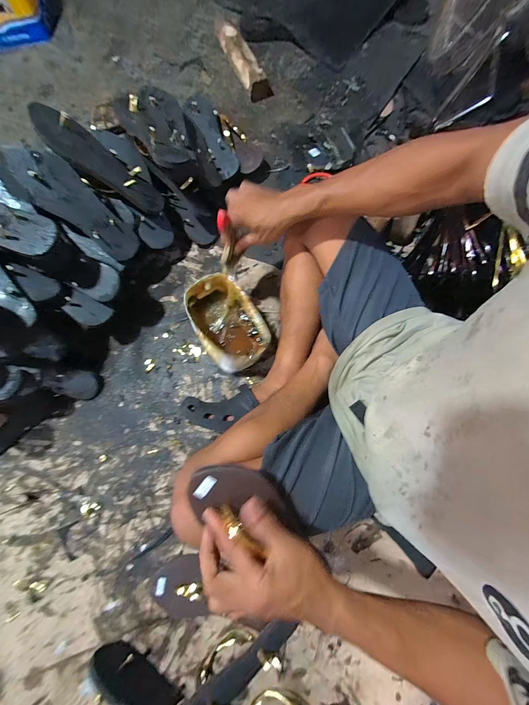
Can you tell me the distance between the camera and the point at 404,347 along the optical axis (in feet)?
1.404

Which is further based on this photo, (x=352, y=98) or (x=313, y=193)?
(x=352, y=98)

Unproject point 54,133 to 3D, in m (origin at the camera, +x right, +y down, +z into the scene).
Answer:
(-0.366, -0.383, 0.461)

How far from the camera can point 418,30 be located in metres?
0.791

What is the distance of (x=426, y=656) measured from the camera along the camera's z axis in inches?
10.08

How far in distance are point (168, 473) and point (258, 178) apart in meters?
0.751

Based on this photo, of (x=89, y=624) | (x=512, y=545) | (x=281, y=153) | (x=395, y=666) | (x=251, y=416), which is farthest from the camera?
(x=281, y=153)

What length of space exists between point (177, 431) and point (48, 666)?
1.558 ft

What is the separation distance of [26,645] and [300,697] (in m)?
0.535

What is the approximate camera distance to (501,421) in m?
0.200

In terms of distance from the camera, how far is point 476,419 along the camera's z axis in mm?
221

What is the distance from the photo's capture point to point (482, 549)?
0.663 feet

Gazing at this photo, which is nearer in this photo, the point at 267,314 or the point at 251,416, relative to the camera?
the point at 251,416

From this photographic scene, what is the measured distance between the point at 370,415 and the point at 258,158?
27.14 inches

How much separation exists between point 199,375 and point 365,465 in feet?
1.317

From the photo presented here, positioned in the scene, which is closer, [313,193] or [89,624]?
[313,193]

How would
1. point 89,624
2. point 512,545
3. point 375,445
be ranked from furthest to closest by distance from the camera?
1. point 89,624
2. point 375,445
3. point 512,545

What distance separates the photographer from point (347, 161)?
68.6 centimetres

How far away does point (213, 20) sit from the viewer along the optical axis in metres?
0.794

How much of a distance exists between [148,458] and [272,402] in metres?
0.325

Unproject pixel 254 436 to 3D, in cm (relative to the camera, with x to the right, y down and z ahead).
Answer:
(-1.5, 12.9, 40.4)

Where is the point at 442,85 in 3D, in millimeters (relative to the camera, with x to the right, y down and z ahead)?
(480, -720, 713)

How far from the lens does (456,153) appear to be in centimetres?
29.4
